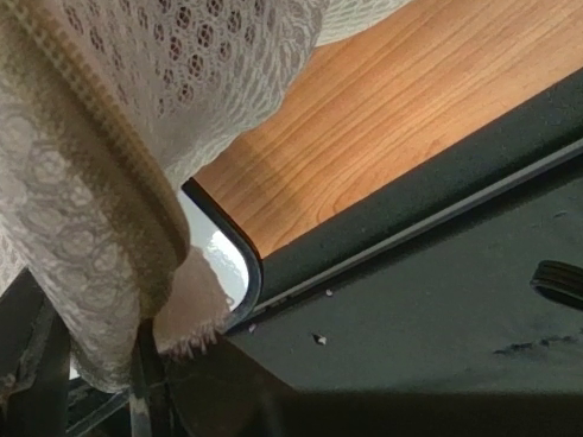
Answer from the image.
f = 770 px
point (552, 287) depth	271 mm.
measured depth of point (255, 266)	308 mm.
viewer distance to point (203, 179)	332 mm.
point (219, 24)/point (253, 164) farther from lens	Point (253, 164).
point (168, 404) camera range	73 mm.
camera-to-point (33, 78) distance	73 mm.
